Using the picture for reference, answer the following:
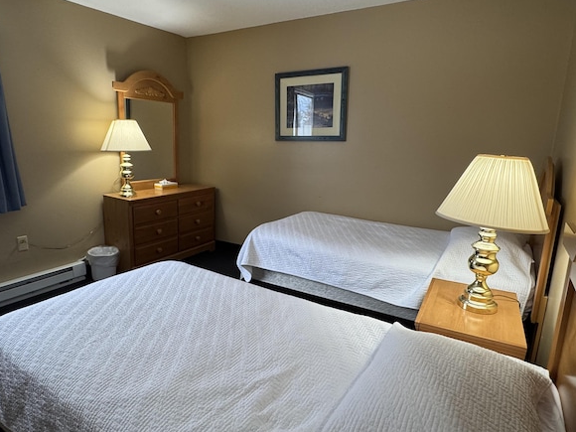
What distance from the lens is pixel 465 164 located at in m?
2.99

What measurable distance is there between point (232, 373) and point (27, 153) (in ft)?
9.05

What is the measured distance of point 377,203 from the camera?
3.39 meters

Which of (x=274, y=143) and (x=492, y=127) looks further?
(x=274, y=143)

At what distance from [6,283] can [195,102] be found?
8.57ft

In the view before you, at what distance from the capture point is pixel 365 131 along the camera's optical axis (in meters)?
3.34

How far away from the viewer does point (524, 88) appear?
2.74 metres

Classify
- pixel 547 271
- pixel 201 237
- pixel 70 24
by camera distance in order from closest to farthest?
pixel 547 271 < pixel 70 24 < pixel 201 237

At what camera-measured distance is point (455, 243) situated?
228 cm

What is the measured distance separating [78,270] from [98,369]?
8.15 feet

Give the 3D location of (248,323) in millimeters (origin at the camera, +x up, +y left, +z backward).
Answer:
(-428, 157, -1439)

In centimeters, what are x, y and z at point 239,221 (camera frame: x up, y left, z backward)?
(-7, 56, -418)

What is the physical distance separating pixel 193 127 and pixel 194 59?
30.0 inches

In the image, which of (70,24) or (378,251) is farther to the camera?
(70,24)

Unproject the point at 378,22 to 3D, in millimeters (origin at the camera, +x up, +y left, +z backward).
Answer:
(1661, -778, -3152)

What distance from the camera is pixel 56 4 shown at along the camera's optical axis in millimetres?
2935

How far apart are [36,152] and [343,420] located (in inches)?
125

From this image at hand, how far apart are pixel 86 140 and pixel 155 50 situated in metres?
1.27

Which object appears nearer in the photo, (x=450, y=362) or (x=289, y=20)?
(x=450, y=362)

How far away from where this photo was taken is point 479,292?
5.27ft

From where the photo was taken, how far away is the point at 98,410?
3.18 ft

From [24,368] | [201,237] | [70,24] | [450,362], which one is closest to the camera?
[450,362]

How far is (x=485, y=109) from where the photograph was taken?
288 cm
